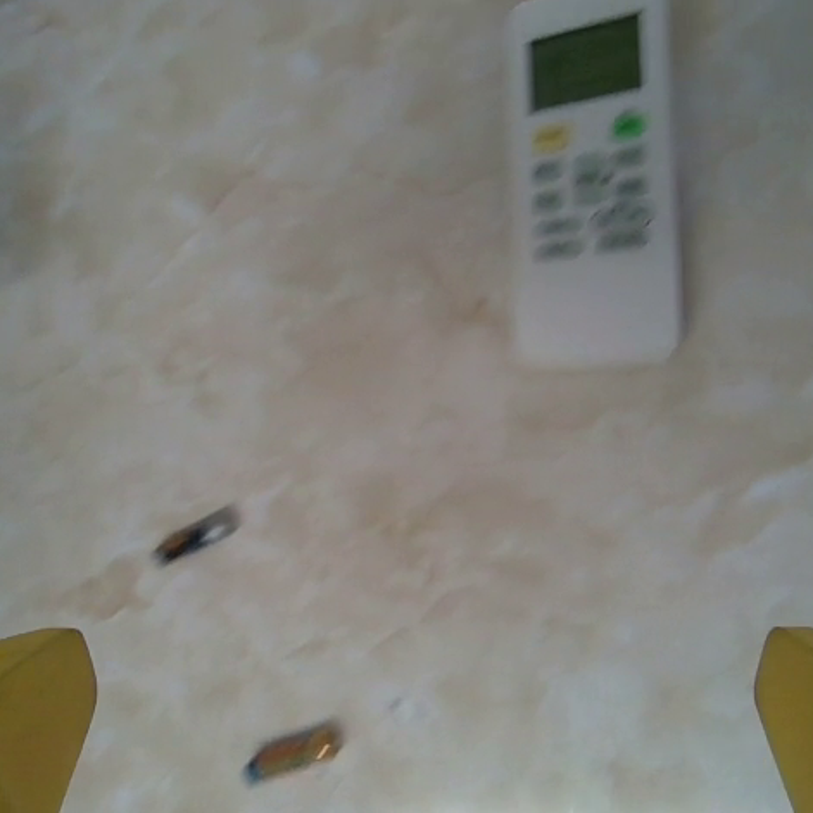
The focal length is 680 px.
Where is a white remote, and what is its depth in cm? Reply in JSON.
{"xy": [591, 161], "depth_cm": 22.4}
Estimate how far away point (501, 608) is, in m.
0.244
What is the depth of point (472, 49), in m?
0.263
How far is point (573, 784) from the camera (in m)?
0.229
